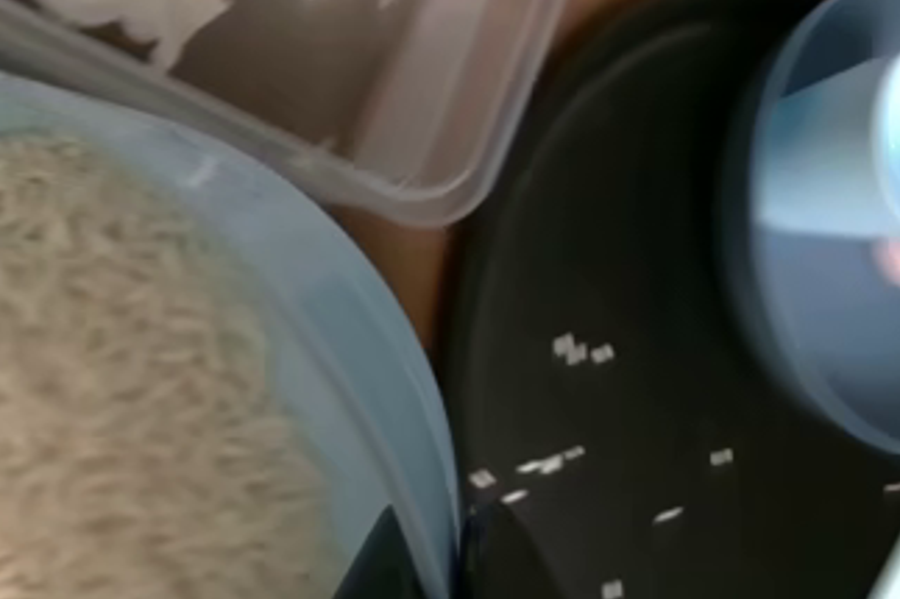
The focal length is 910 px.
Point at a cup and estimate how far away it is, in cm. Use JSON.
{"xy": [893, 143], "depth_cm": 31.6}
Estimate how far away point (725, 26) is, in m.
0.401
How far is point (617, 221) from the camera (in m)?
0.365
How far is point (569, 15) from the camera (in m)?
0.365
